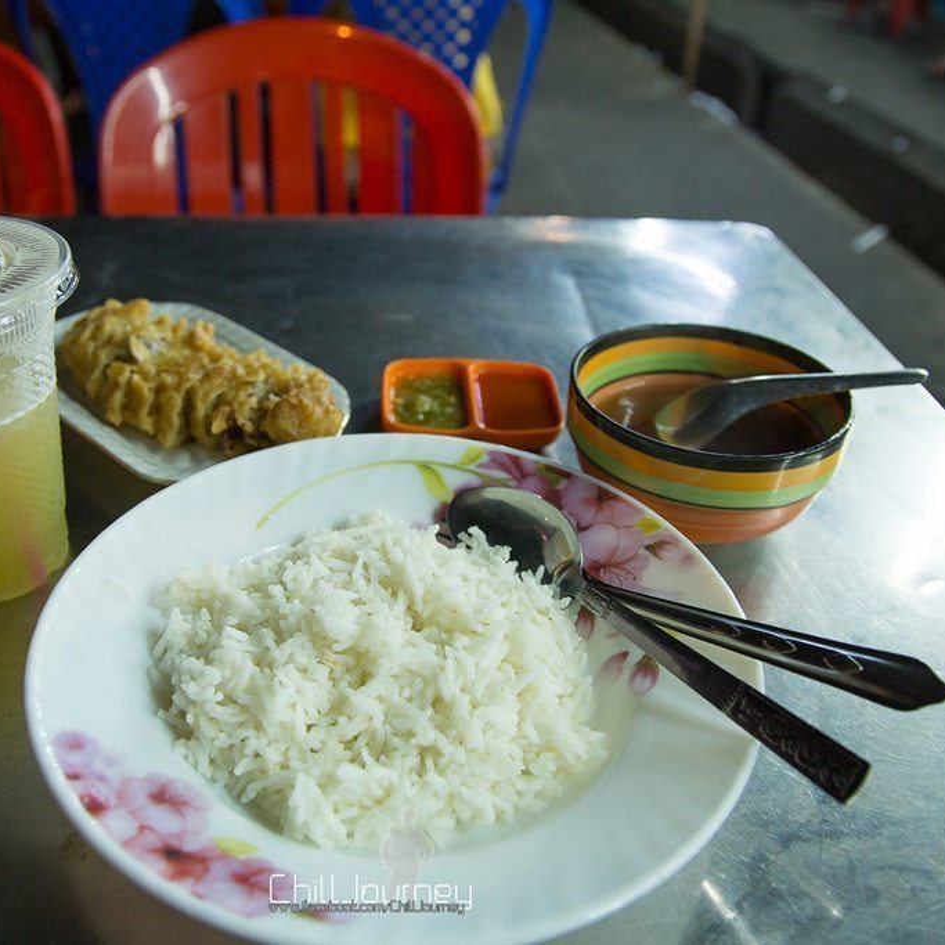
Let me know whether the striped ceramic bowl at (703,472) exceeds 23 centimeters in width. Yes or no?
No.
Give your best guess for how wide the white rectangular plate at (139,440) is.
~10.1 centimeters.
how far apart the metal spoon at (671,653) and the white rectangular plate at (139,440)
~24.8 centimeters.
